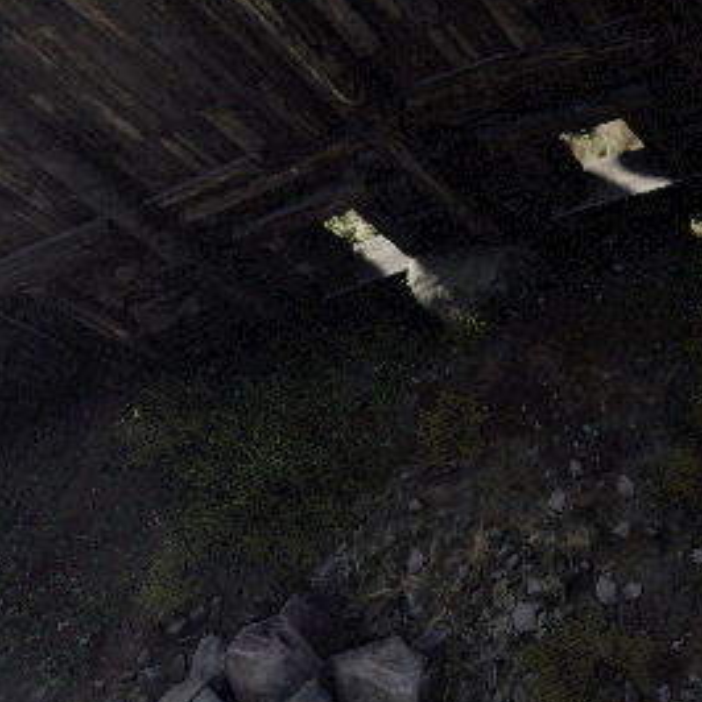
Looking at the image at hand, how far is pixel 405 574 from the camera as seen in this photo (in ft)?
22.3

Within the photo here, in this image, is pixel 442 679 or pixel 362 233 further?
pixel 362 233

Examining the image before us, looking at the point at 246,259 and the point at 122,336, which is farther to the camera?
the point at 122,336

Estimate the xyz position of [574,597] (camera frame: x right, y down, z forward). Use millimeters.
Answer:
(1527, 1614, 5924)

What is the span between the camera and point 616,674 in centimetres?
548

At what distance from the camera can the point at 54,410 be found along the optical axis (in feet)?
35.9

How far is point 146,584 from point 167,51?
4564 millimetres

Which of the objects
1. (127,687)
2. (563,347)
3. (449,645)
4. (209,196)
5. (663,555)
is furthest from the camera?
(127,687)

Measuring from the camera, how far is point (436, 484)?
6975 millimetres

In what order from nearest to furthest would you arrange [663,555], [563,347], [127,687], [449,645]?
[663,555] < [449,645] < [563,347] < [127,687]

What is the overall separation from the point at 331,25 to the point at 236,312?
394 centimetres

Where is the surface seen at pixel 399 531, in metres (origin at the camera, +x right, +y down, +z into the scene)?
(0.44, 1.33, 6.99)

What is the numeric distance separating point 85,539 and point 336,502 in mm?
3099

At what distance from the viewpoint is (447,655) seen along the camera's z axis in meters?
6.30

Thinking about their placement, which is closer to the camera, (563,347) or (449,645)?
(449,645)

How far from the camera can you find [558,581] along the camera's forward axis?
6.04m

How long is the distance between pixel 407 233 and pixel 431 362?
1154mm

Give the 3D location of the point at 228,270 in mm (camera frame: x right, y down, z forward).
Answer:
(-1062, -791, 8161)

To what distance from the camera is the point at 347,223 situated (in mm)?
9098

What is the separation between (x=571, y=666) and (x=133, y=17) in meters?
5.14

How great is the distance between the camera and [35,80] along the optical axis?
6482 mm

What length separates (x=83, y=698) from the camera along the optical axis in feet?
27.1

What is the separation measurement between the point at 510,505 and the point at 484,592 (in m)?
0.61
